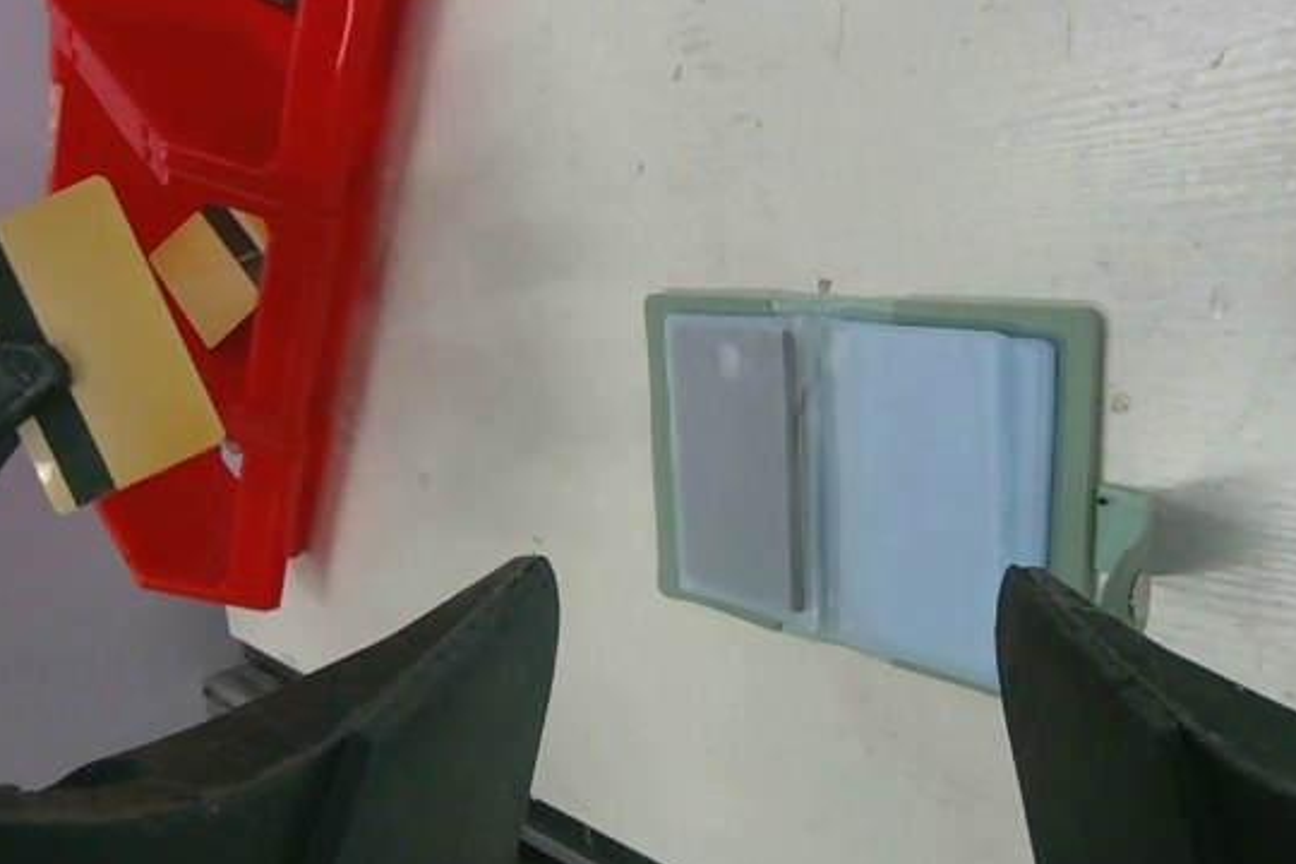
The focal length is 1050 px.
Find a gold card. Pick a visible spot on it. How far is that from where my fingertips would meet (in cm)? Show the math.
Where the fingertips would meet: pixel (772, 580), depth ≈ 14.9 cm
Gold card: pixel (49, 274), depth ≈ 30.5 cm
Ahead = object depth − fingertip depth = 30.5 − 14.9 = 15.6 cm
Right of the fingertips ≈ -21.7 cm
Down from the fingertips ≈ -7.1 cm
Straight-line distance = √(ahead² + right² + down²) = √(15.6² + (-21.7)² + (-7.1)²) = 27.7 cm
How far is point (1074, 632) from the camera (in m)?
0.11
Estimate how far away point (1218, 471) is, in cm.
23.4
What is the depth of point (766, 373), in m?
0.31
